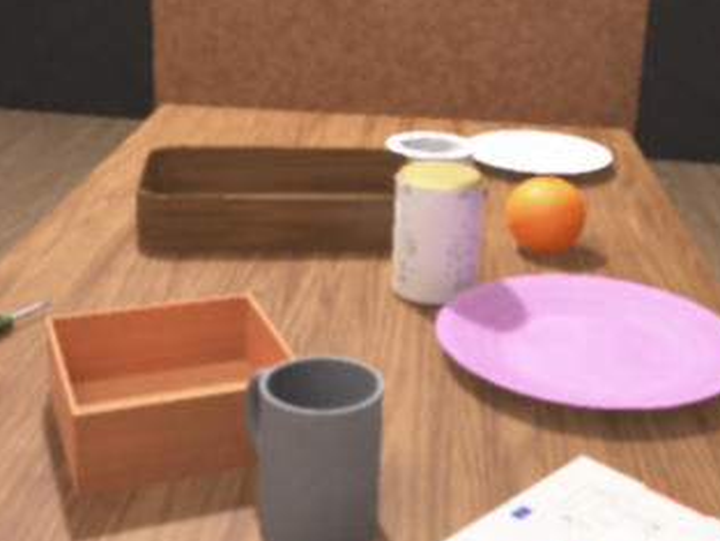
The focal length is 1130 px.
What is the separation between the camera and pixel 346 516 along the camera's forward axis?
63.4 centimetres

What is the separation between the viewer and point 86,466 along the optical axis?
0.688m

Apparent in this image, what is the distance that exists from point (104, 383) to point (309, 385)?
8.29 inches

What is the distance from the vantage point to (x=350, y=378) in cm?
66.7

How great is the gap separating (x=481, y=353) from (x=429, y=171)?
0.179m

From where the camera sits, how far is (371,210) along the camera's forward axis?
1.071 m

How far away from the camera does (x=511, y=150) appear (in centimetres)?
142.1

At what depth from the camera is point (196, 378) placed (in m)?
0.830

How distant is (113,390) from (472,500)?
27.1 cm

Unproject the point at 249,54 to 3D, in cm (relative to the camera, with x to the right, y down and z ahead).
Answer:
(-15.3, -30.0, 156.7)

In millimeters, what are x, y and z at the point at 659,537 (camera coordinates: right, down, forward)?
(174, 155, 662)

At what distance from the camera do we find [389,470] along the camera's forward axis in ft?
2.382

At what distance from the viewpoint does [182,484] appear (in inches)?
27.89

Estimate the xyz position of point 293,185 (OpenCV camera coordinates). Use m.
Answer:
(-0.072, -0.093, 1.239)

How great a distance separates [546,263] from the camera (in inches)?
42.10
